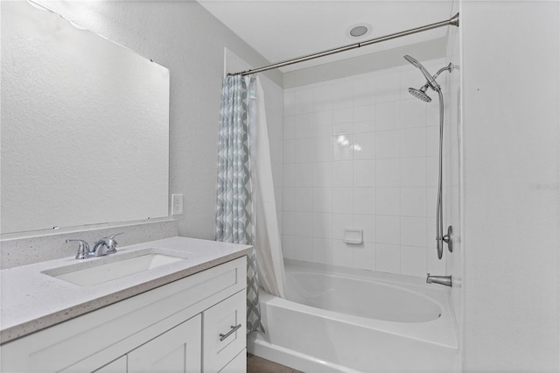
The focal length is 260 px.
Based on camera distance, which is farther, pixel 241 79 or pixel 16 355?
pixel 241 79

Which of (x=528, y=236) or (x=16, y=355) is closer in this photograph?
(x=16, y=355)

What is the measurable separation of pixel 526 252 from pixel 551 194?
0.73ft

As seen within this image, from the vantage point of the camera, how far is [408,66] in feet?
7.16

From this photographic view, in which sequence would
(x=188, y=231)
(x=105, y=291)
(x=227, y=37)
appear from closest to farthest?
(x=105, y=291), (x=188, y=231), (x=227, y=37)

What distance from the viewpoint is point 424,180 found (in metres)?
2.12

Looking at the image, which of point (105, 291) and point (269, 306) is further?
point (269, 306)

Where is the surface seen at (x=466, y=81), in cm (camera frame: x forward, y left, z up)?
(107, -76, 43)

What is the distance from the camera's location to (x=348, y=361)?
4.83 feet

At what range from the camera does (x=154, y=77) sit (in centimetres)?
143

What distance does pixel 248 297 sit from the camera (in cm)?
169

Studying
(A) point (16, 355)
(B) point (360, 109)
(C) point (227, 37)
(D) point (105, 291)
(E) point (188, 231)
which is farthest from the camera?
(B) point (360, 109)

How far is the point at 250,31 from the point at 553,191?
2031mm

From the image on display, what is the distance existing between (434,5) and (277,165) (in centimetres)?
171

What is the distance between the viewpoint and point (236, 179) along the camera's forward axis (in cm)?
175

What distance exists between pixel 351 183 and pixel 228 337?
1.68 meters

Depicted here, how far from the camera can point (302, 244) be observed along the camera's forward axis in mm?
2611

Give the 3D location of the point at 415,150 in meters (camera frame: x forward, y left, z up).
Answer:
(2.15, -1.11, 0.30)

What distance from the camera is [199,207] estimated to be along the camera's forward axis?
1.72 m

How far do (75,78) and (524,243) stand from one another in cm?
187

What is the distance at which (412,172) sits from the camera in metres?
2.16

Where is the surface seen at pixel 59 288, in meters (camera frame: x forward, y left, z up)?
(0.72, 0.60, -0.28)

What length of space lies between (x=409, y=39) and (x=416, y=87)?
0.39 meters
